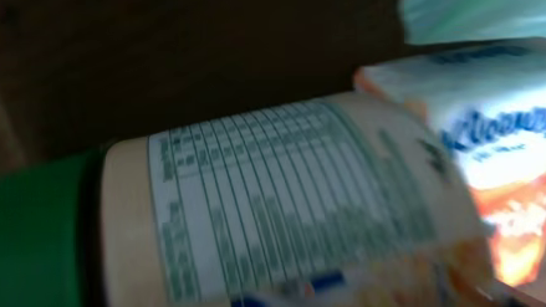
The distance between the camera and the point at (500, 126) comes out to 8.6 cm.
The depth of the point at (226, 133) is 7.8 cm.
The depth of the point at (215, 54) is 9.7 cm.
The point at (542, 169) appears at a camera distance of 9.5 cm.
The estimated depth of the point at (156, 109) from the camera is 9.9 cm.
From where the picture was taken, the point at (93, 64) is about 9.0 cm away.
